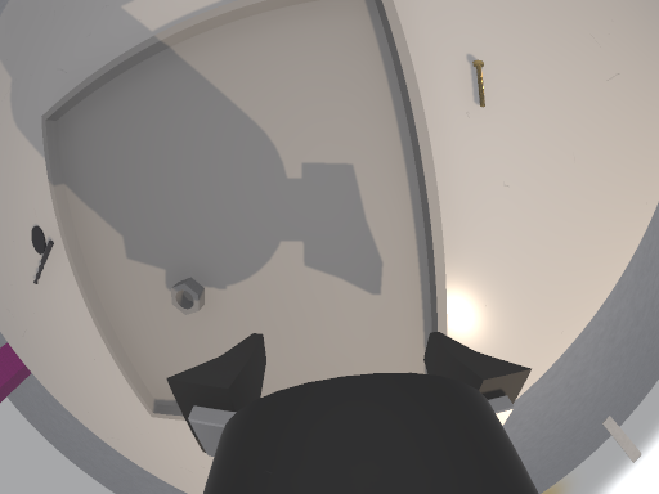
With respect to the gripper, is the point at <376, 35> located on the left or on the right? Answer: right
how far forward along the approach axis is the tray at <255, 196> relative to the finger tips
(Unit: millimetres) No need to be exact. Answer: 32
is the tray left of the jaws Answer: Yes.
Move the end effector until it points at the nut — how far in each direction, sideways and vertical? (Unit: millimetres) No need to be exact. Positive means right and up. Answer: [-84, +6]
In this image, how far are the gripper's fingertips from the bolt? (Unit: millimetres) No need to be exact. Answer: 137
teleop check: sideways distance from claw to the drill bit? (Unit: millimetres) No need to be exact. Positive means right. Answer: -218
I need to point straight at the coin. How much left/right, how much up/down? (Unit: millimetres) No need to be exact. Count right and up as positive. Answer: [-223, +39]
